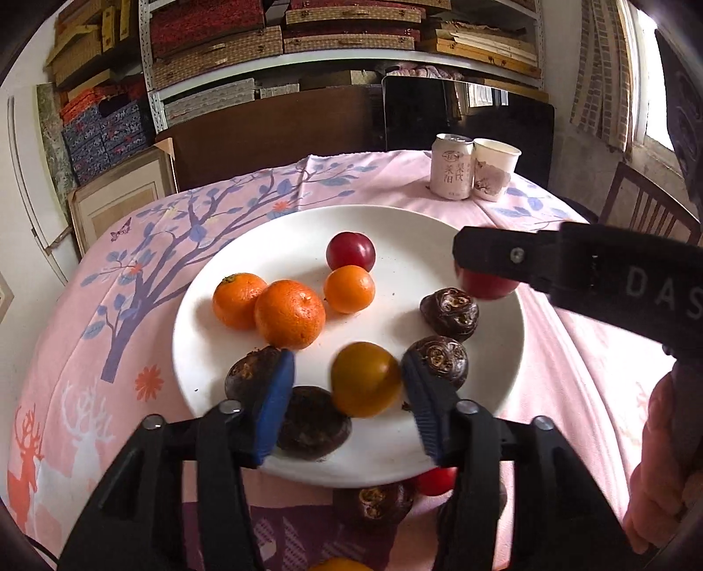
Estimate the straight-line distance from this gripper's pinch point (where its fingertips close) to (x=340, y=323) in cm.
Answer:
6.9

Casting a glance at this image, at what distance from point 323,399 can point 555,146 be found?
1627 millimetres

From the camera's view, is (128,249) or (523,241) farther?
(128,249)

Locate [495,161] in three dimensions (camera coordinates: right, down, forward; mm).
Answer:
(205, -176, 305)

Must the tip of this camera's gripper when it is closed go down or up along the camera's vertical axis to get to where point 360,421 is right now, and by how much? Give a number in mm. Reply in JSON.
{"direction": "down", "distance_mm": 41}

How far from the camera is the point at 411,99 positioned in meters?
0.833

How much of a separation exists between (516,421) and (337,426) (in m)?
0.119

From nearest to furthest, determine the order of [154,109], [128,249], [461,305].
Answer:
1. [461,305]
2. [128,249]
3. [154,109]

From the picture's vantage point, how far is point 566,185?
3.386ft

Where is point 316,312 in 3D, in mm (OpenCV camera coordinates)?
(-20, 15, 170)

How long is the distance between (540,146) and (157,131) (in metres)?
1.795

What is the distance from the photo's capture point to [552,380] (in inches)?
5.95

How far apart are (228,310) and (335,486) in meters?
0.135

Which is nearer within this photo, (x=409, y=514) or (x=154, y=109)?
(x=409, y=514)

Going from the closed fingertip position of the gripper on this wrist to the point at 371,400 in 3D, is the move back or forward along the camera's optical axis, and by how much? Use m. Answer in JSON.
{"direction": "back", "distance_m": 0.018}

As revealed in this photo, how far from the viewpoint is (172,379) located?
172 mm

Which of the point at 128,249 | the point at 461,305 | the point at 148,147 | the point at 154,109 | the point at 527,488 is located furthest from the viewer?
the point at 148,147

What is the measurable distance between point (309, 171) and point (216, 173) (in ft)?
2.335

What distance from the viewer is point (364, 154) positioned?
0.514m

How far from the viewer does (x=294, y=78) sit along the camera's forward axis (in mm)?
876

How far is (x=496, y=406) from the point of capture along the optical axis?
0.377 feet

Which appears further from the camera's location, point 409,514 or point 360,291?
point 360,291

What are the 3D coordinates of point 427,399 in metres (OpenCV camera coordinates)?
(0.026, 0.037, 0.082)

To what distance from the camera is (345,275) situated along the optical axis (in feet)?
0.622

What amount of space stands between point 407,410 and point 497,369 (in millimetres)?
60

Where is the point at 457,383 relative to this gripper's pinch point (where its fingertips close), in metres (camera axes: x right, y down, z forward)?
(0.063, 0.019, 0.009)

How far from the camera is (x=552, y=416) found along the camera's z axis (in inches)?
5.20
